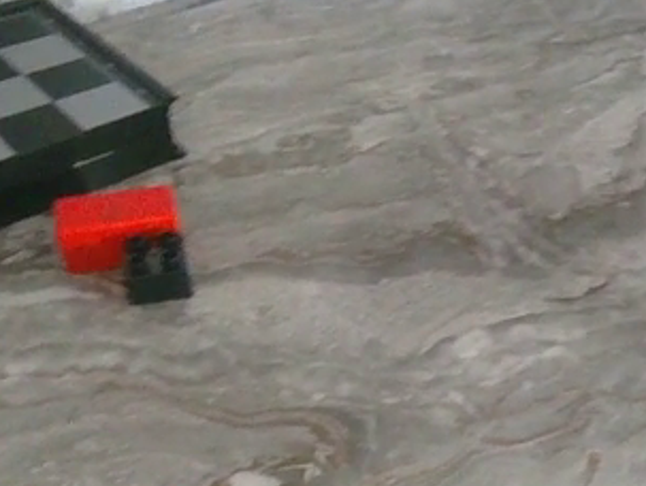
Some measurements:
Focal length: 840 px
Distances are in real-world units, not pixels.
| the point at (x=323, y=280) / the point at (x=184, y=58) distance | 26.9cm |
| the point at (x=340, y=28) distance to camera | 69.3cm |
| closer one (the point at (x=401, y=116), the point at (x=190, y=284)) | The point at (x=190, y=284) |
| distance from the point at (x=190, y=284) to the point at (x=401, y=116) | 21.2cm |
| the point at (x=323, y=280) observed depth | 45.8cm |
